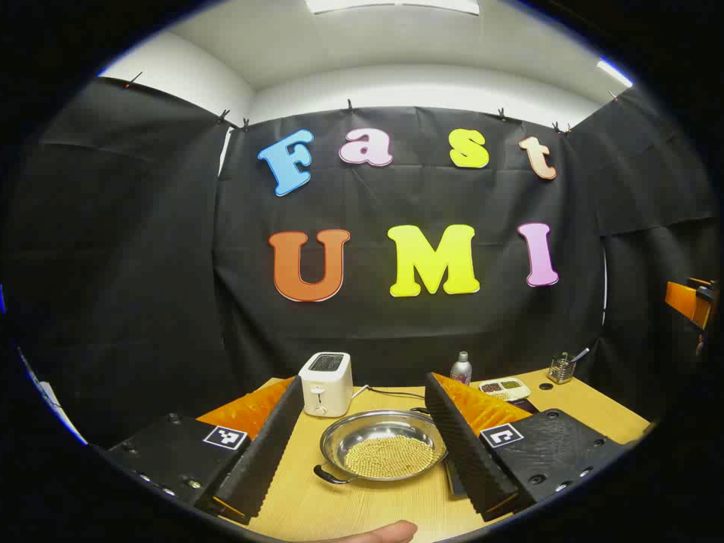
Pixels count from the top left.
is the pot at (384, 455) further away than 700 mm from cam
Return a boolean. false
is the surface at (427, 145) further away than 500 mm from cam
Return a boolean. true
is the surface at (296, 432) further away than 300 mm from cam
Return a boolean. true
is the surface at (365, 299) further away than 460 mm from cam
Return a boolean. true
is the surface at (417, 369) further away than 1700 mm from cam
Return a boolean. false
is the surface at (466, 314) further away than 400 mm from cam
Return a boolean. true
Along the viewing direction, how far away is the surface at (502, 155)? approximately 906 mm
